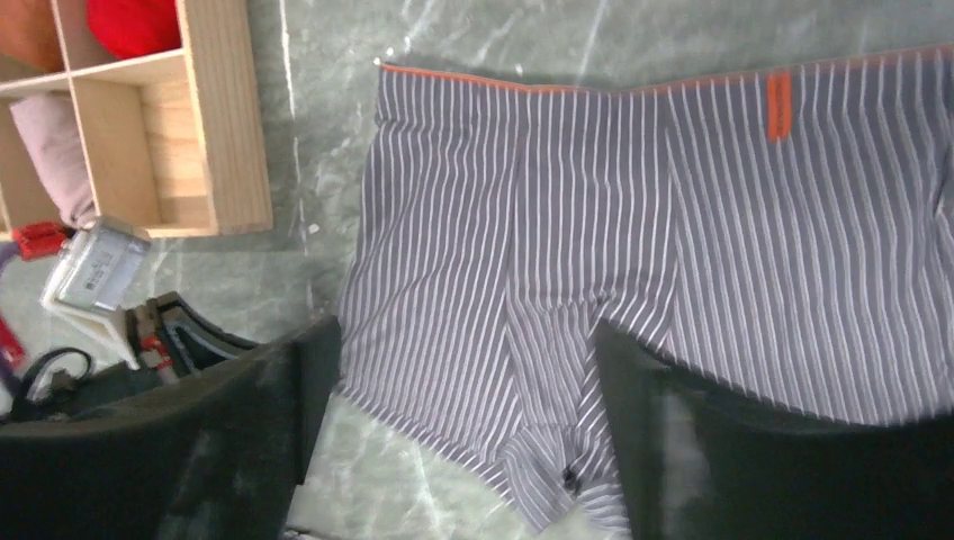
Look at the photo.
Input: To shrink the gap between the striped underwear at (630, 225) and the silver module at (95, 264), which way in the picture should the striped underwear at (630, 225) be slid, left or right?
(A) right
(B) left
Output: (B)
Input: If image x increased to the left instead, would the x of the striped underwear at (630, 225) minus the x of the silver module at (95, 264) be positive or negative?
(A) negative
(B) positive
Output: (A)
